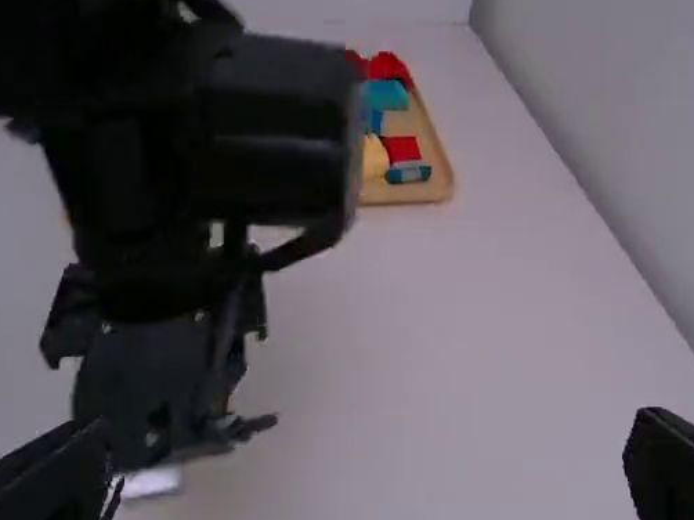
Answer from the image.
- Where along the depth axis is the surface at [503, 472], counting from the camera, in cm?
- 38.0 centimetres
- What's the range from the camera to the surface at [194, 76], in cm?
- 17.4 centimetres
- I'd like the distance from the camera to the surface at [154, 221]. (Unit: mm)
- 218 millimetres
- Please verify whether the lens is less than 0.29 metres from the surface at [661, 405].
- nope
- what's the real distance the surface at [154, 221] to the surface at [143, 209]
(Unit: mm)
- 8 millimetres
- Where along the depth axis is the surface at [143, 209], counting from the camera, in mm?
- 212 millimetres
